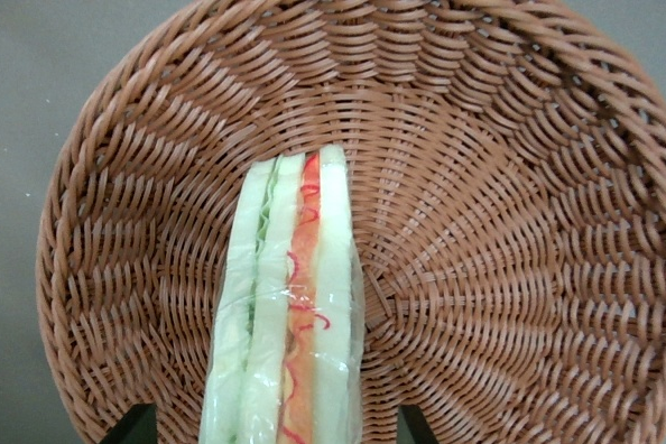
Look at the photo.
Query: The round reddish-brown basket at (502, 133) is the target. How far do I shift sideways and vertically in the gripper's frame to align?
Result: Shift 10.4 centimetres right and 11.1 centimetres up.
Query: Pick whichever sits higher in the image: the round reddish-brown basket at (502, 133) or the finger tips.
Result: In the image, the round reddish-brown basket at (502, 133) appears higher than the finger tips.
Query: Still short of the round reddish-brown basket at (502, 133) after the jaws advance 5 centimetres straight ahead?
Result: Yes.
